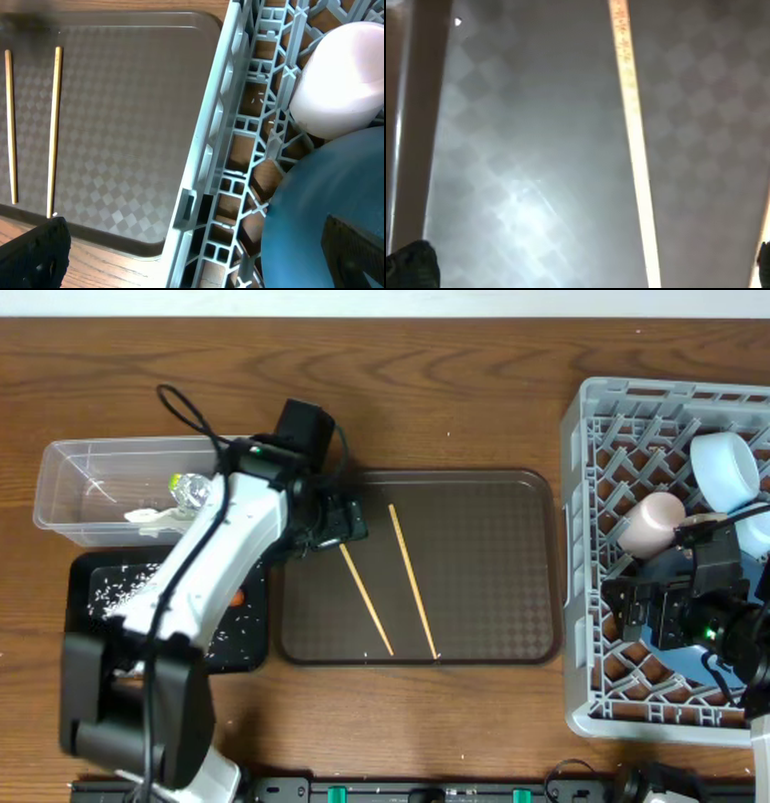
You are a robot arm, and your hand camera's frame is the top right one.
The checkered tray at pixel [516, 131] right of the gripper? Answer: no
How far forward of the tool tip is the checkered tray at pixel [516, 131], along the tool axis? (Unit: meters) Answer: ~0.082 m
